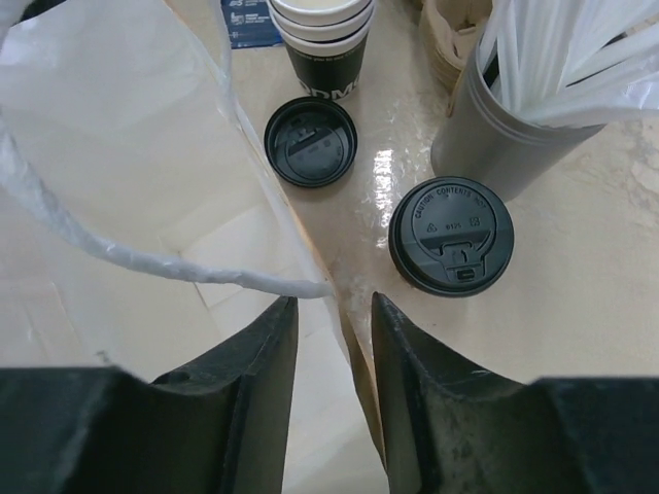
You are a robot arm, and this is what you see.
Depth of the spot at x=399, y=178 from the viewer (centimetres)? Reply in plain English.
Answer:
Measured from the camera, the spot at x=399, y=178 is 41.7 centimetres away.
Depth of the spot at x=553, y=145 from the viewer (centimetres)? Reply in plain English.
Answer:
Measured from the camera, the spot at x=553, y=145 is 27.8 centimetres away.
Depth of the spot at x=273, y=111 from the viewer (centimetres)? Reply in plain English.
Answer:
Measured from the camera, the spot at x=273, y=111 is 43.5 centimetres away.
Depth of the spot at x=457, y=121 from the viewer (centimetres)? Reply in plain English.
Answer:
Measured from the camera, the spot at x=457, y=121 is 32.4 centimetres away.
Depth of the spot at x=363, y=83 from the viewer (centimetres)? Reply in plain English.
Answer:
Measured from the camera, the spot at x=363, y=83 is 43.8 centimetres away.
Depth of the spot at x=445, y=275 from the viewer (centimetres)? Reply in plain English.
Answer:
Measured from the camera, the spot at x=445, y=275 is 27.6 centimetres away.
